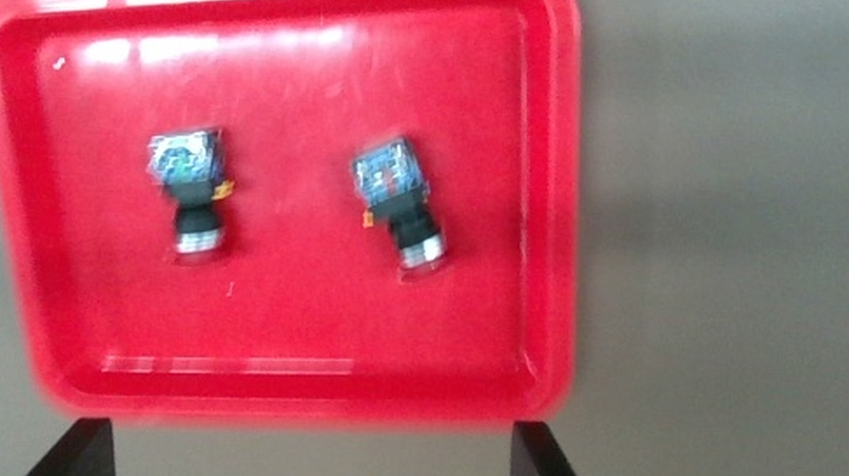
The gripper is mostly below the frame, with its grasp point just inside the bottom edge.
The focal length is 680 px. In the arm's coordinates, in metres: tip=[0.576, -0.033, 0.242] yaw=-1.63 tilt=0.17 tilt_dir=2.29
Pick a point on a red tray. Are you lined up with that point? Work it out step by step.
Red tray: at (312, 67)
Spot straight below the gripper: (385, 233)
Error right in the image ~ -0.042 m
Error up in the image ~ 0.094 m
Image right, in the arm's axes = (cos(yaw), sin(yaw)) = (cos(-1.63), sin(-1.63)) = (-0.059, -0.998)
Image up, in the arm's axes = (-sin(yaw), cos(yaw)) = (0.998, -0.059)
Move = error right * image right + error up * image up = -0.042 * (-0.059, -0.998) + 0.094 * (0.998, -0.059) = (0.096, 0.036) m
Target = tip + move = (0.576, -0.033) + (0.096, 0.036) = (0.672, 0.003) m
Length of the move = sqrt(0.096**2 + 0.036**2) = 0.103 m
Lined up (within 0.02 m)? 0.103 >= 0.02, so no
